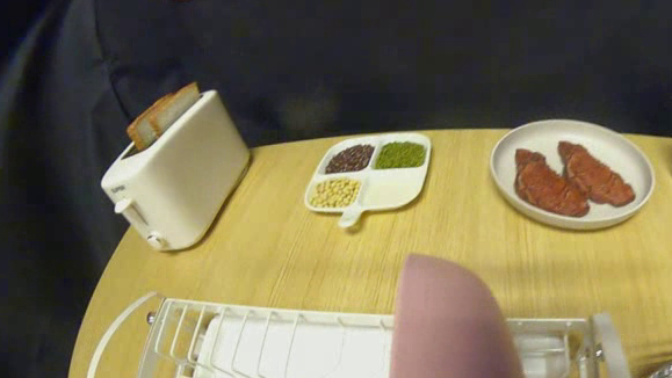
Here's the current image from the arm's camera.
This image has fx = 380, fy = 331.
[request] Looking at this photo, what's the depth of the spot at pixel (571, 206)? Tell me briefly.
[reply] 13.2in or so.
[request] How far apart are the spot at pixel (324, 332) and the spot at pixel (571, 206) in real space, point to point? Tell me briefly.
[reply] Close to 11.3in.
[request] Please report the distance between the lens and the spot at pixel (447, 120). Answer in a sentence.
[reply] I'd estimate 23.9in.
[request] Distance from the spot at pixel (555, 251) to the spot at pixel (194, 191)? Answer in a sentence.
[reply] I'd say 17.9in.
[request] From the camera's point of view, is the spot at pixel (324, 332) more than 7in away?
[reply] yep
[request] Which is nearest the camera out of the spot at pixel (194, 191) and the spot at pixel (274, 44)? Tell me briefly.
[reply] The spot at pixel (194, 191), I think.
